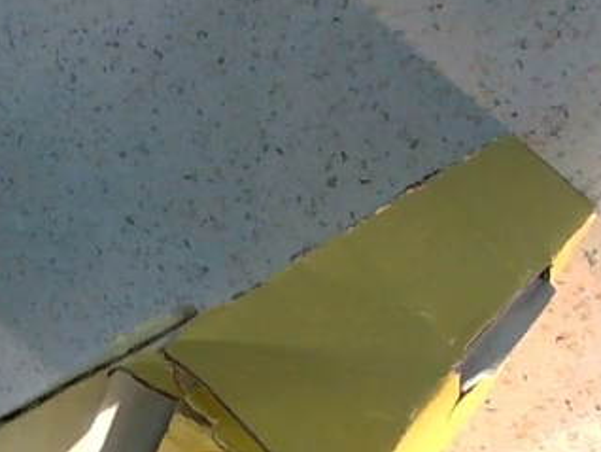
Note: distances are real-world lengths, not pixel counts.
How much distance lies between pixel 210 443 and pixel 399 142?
139 millimetres

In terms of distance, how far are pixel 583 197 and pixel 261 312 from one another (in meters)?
0.115

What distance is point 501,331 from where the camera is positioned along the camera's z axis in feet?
0.411

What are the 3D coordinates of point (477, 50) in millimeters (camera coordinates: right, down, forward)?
(47, -46, 191)

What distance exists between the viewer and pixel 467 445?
0.231 metres

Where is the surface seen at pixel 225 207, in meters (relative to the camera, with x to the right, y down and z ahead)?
(-0.026, -0.007, 0.260)

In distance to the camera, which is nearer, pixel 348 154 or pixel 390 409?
pixel 390 409

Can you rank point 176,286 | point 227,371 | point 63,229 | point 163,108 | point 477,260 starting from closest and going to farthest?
1. point 227,371
2. point 477,260
3. point 163,108
4. point 176,286
5. point 63,229

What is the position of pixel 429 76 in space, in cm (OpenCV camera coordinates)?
(3.6, -4.1, 20.1)

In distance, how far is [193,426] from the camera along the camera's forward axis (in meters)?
0.090

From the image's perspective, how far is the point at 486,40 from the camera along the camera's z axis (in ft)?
0.621

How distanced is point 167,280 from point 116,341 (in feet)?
0.162

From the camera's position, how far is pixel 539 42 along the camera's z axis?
181mm

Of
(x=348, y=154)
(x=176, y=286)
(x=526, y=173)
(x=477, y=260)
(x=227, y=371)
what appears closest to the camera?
(x=227, y=371)

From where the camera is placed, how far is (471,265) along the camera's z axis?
129mm

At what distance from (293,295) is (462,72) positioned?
112mm

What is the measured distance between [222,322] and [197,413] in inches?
0.51

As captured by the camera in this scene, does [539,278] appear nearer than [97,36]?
Yes

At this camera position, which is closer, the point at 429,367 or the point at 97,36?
the point at 429,367

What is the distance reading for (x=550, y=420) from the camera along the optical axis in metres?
0.212

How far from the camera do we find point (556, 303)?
0.200 m

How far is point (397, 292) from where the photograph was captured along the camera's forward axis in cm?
11.5

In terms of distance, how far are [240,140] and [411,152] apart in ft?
0.207
